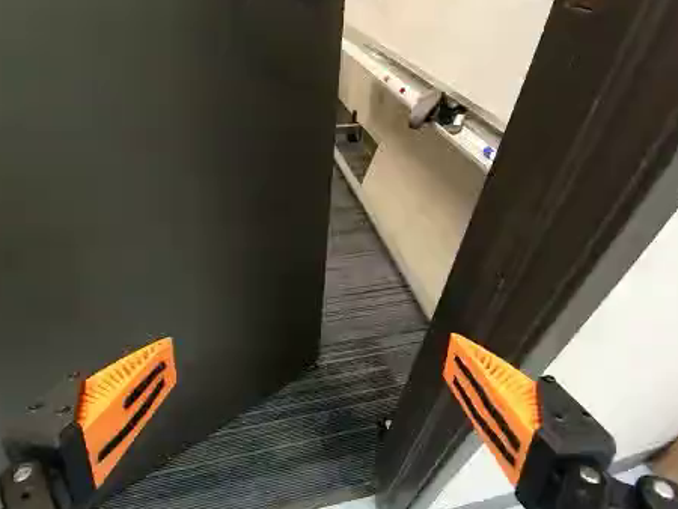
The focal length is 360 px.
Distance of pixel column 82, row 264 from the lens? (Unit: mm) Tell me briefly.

About 452 mm.

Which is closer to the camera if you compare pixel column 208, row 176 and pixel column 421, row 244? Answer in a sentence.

Pixel column 208, row 176 is nearer.

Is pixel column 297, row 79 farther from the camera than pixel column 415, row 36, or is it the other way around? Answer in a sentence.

The farther one is pixel column 415, row 36.

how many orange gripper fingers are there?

there are two orange gripper fingers.

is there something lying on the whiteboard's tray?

yes, there are a few things on the tray.

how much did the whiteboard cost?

i can't tell what it cost from a photo.

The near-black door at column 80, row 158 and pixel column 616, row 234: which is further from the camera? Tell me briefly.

The near-black door at column 80, row 158.

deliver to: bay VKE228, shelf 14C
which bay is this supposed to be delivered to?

it should go to bay VKE228.

